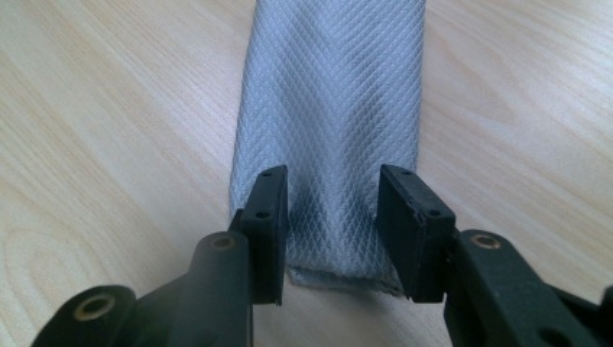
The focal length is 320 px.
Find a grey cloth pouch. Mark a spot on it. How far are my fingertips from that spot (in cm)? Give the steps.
Where the fingertips would meet: at (330, 191), depth: about 11.2 cm
Grey cloth pouch: at (328, 117), depth: about 10.9 cm
Forward = object depth - fingertip depth = 10.9 - 11.2 = -0.3 cm
Right of the fingertips: about -0.1 cm
Down from the fingertips: about -2.6 cm
Distance = sqrt(forward^2 + right^2 + down^2) = sqrt((-0.3)^2 + (-0.1)^2 + (-2.6)^2) = 2.6 cm
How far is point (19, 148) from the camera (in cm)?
12.3
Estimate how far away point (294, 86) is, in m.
0.118
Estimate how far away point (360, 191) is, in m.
0.100
